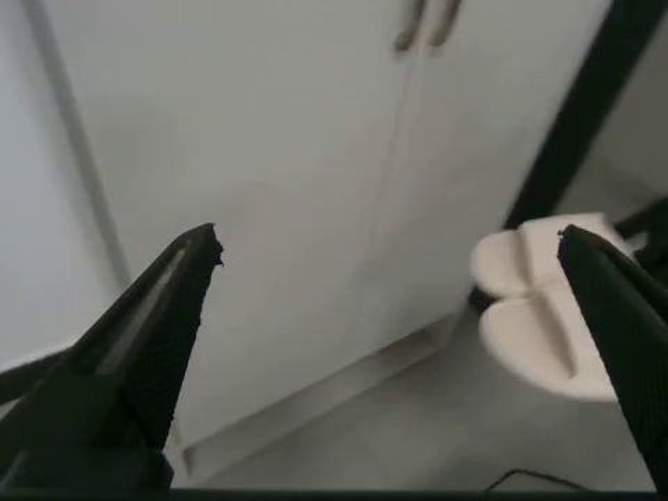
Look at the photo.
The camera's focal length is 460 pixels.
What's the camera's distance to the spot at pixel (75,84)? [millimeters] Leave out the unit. 152
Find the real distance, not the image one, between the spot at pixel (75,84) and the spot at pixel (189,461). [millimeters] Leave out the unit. 325
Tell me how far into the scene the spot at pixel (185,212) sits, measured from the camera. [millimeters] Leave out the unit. 213
